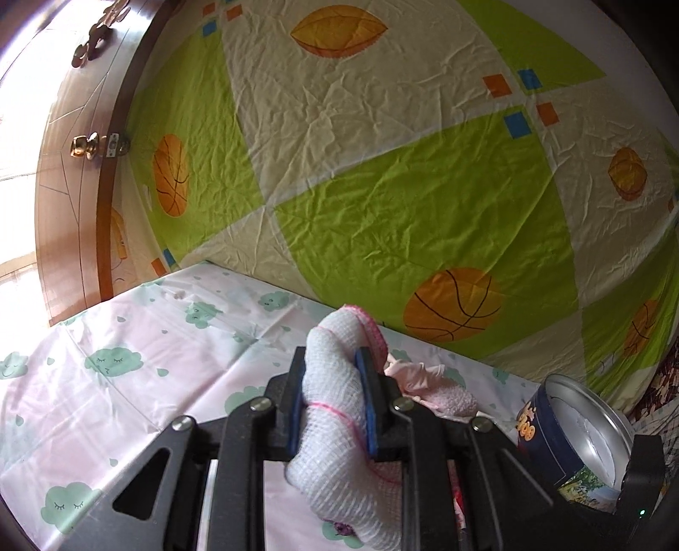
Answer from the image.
pixel x=486, y=210 depth from viewpoint: 11.6 inches
more distant of pixel x=170, y=124 / pixel x=471, y=414: pixel x=170, y=124
farther item, pixel x=462, y=431 vs pixel x=497, y=166: pixel x=497, y=166
pixel x=497, y=166 / pixel x=542, y=196 distance: 3.4 inches
pixel x=290, y=68 z-depth: 11.1 inches
